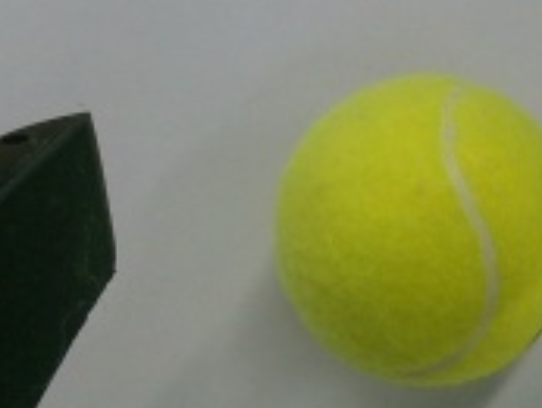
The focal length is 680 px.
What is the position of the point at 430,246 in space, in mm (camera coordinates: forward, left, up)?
(116, -28, -7)

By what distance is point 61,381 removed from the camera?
17.3 centimetres

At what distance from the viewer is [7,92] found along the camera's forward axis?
19.7 centimetres

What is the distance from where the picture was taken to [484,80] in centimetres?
19.3

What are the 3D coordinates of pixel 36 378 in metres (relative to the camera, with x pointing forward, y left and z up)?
(0.083, 0.027, -0.020)

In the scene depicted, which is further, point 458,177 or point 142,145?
point 142,145

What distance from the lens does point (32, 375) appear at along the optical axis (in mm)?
83

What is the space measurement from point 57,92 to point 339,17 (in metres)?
0.082

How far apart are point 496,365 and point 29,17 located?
0.159 metres

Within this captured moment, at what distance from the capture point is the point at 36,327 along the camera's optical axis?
83 millimetres

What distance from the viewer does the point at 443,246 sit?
115 mm

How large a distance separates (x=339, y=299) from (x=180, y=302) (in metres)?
0.063

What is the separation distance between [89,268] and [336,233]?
0.046 metres

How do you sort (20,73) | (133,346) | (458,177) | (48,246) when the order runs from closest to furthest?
(48,246)
(458,177)
(133,346)
(20,73)

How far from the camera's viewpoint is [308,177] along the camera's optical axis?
131 mm

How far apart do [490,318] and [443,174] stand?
0.028 metres

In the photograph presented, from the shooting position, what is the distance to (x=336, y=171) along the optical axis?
0.126m

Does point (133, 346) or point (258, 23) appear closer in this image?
point (133, 346)

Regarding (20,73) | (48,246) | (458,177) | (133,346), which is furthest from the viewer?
(20,73)

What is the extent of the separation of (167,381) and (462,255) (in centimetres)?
8.8

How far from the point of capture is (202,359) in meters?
0.173

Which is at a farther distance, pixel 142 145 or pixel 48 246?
pixel 142 145

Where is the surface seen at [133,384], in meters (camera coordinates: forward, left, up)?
(0.172, 0.033, -0.044)
